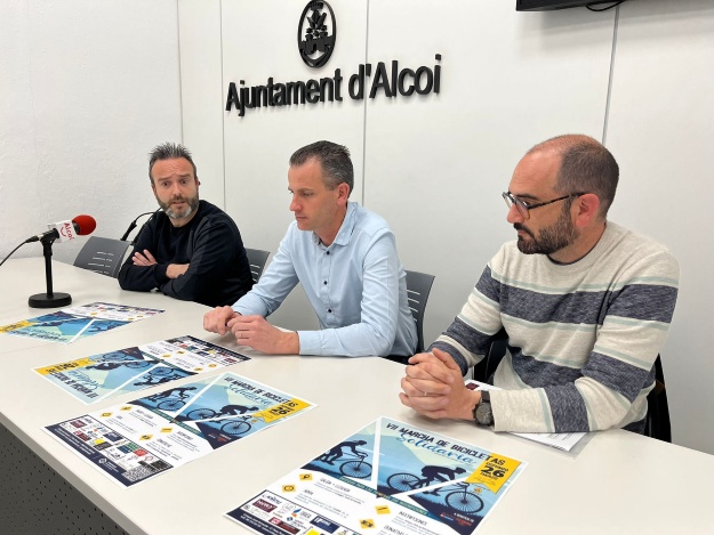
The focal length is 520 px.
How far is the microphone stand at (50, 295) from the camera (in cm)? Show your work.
Edge pixels: (41, 237), (59, 307)
Physical size ≈ 31.1 cm
Size in the image = √((59 - 41)² + (307 - 237)²) = 72 px
Depth = focal length × physical size / size in the image = 520 × 31.1 / 72 = 224.6 cm
